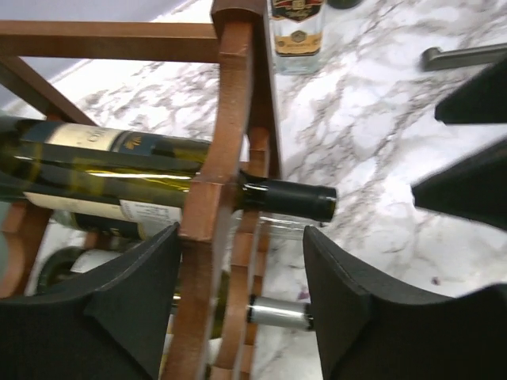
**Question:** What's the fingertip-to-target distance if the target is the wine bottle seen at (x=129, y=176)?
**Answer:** The gap is 0.120 meters.

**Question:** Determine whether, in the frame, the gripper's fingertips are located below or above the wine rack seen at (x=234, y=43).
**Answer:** In the frame, the gripper's fingertips are below the wine rack seen at (x=234, y=43).

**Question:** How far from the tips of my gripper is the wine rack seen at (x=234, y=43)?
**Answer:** Around 0.098 meters, I'd say.

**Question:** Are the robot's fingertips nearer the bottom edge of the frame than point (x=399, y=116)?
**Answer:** Yes.

